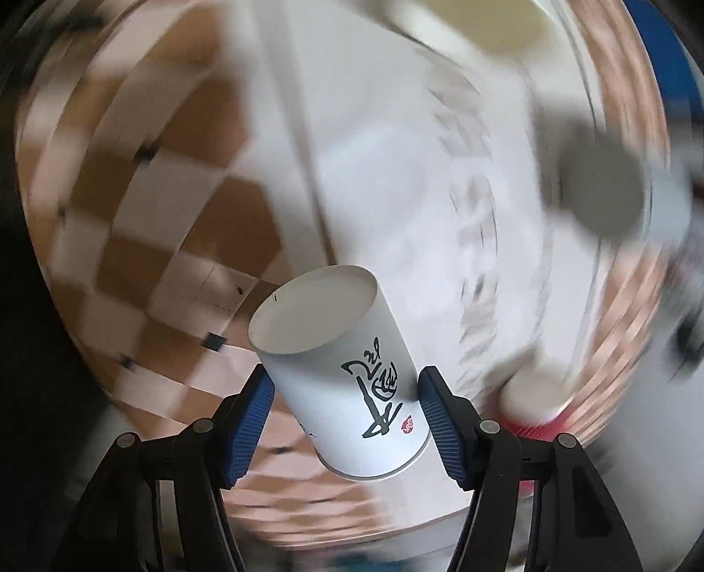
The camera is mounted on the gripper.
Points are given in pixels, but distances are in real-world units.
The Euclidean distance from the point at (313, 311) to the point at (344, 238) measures 2.7 inches.
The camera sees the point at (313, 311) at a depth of 3.8 inches.
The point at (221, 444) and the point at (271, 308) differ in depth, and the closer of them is the point at (221, 444).
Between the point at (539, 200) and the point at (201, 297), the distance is 9.1 inches.
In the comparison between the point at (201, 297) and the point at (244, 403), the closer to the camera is the point at (244, 403).
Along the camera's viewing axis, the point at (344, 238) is 6.1 inches out.
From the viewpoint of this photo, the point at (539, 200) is 6.2 inches away.
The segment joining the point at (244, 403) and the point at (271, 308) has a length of 1.5 inches.
